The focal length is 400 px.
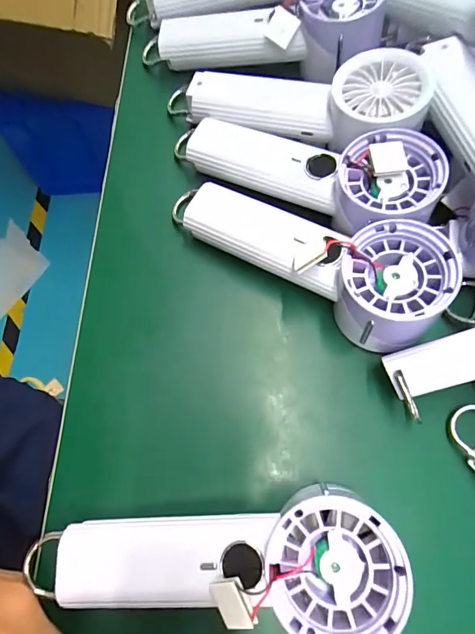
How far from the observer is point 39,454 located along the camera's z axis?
1.209 ft

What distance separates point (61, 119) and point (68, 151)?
8.4 centimetres

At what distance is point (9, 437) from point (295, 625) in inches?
12.02

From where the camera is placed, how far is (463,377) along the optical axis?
0.23 m

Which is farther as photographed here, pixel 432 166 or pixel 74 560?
pixel 432 166

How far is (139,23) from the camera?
1.172 ft

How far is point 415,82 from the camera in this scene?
26.2 centimetres

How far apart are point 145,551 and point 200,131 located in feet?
0.94

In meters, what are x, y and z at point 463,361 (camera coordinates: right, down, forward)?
(0.128, 0.025, 0.225)

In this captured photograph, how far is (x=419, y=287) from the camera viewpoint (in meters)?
0.23

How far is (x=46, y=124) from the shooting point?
102.1cm

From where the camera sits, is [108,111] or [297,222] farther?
[108,111]

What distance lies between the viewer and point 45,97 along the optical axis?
37.68 inches

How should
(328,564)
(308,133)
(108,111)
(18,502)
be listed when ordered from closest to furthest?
(328,564)
(308,133)
(18,502)
(108,111)

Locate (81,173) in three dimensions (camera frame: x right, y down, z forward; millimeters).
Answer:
(-432, -398, 1102)

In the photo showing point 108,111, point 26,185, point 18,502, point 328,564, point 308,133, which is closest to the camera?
point 328,564

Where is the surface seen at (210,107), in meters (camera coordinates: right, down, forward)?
(-0.021, -0.161, 0.306)

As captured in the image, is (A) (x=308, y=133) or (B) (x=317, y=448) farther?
(A) (x=308, y=133)

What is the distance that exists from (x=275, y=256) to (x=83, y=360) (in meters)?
0.15

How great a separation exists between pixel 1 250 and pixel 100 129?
17.07 inches

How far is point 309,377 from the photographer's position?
0.26 m

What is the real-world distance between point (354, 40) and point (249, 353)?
10.15 inches

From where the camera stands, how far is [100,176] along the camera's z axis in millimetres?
1094
